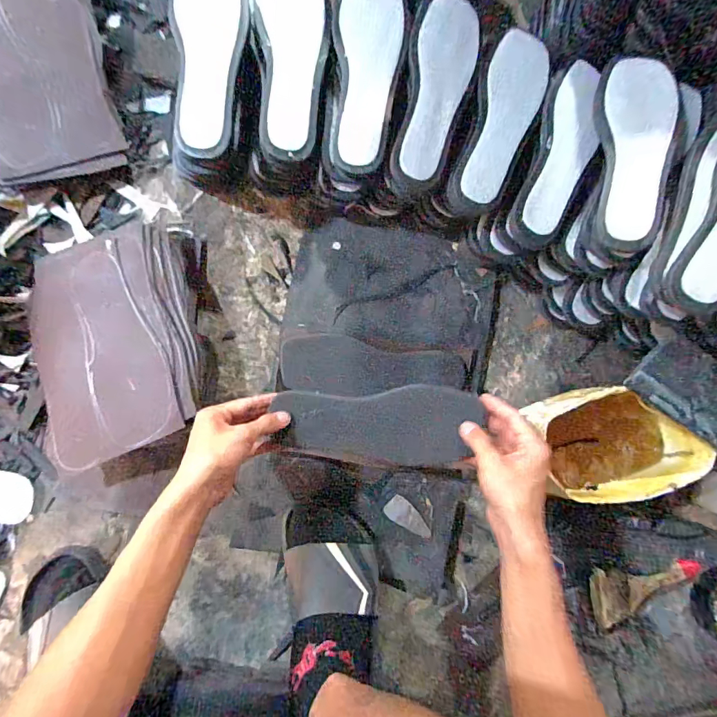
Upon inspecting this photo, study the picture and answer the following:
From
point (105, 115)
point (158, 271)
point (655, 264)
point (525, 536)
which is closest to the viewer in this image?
point (525, 536)

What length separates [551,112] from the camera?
486 mm

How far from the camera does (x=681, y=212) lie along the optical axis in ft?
1.479

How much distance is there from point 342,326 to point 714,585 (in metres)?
0.620

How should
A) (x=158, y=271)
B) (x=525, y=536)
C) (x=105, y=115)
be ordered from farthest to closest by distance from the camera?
1. (x=105, y=115)
2. (x=158, y=271)
3. (x=525, y=536)

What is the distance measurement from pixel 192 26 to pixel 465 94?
12.64 inches

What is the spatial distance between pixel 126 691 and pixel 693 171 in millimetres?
733

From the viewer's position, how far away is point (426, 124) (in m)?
0.468

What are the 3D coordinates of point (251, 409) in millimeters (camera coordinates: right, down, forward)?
(-121, 58, 457)

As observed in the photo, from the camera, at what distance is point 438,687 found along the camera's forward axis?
1.688ft

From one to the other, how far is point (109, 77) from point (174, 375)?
45.5 cm

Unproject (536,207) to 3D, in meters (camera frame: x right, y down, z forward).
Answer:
(0.211, -0.180, 0.477)

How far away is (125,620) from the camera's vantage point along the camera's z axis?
1.010 ft

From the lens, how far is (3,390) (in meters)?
0.570

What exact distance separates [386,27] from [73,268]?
0.479m

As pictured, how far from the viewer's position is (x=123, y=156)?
1.938ft

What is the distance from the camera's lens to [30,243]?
1.914 ft

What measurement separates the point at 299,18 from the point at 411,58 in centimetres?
13.8

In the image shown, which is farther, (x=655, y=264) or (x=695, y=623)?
(x=695, y=623)

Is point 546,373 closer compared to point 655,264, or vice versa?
point 655,264

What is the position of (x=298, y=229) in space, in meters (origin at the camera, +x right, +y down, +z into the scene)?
(-0.086, -0.186, 0.577)

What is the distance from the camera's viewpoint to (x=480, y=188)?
479 mm

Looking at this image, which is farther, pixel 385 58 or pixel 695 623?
pixel 695 623
